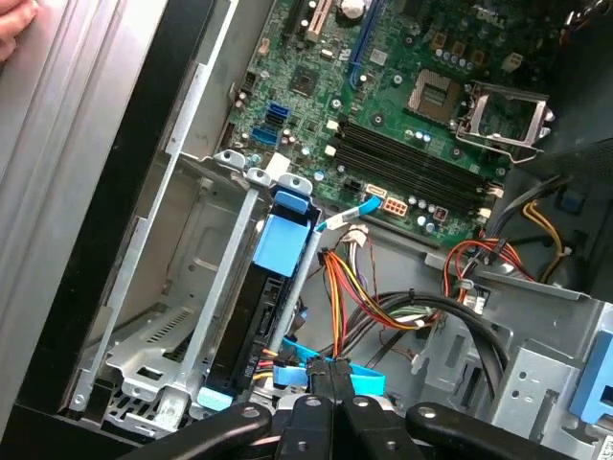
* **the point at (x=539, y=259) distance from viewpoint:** 35.4 centimetres
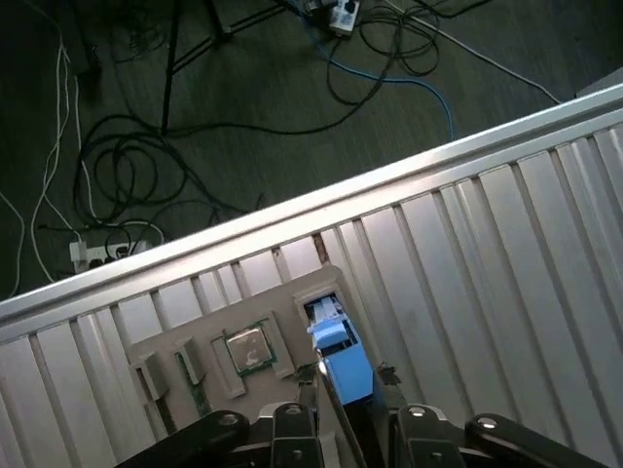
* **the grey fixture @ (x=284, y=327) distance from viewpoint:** 34.5 centimetres
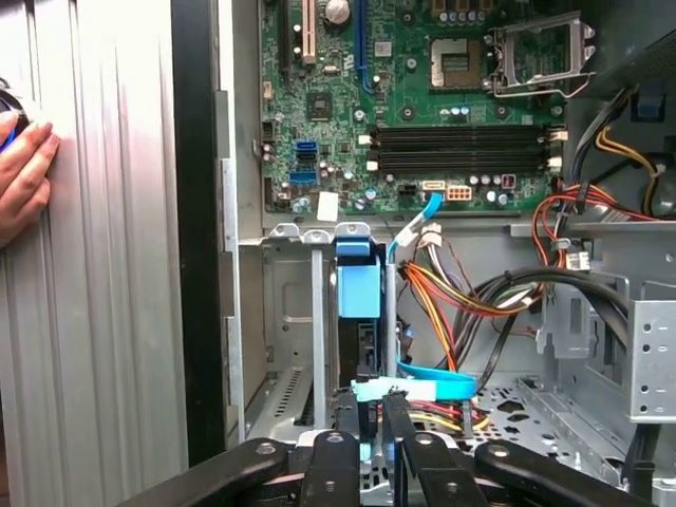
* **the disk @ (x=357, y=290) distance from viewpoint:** 21.4 centimetres
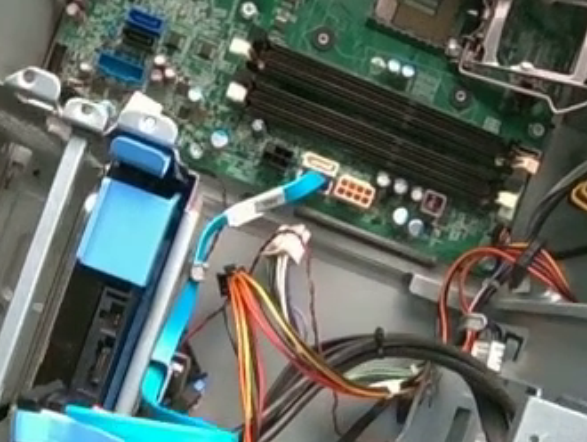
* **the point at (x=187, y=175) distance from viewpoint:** 22.3 centimetres
